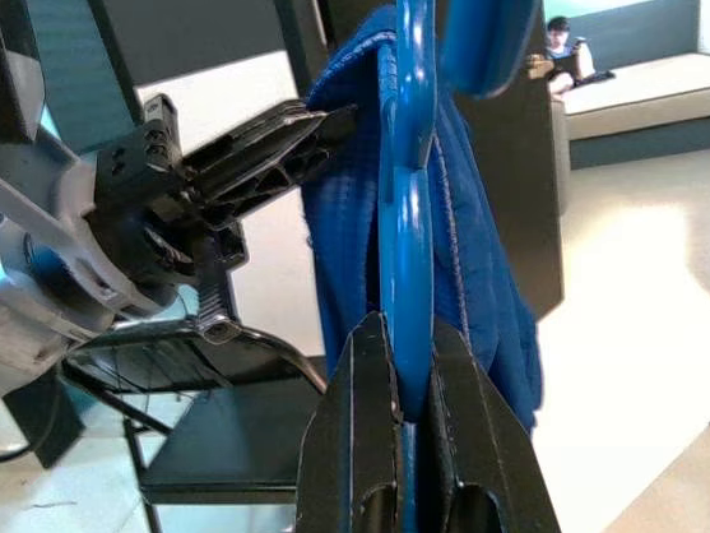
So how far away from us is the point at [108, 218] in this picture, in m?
about 0.186 m
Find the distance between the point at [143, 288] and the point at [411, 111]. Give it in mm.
about 159 mm
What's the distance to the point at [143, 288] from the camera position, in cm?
about 20.4 cm
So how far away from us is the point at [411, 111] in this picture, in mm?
about 79 mm
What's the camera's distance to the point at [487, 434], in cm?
about 7.0 cm
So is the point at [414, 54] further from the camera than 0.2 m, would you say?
nope
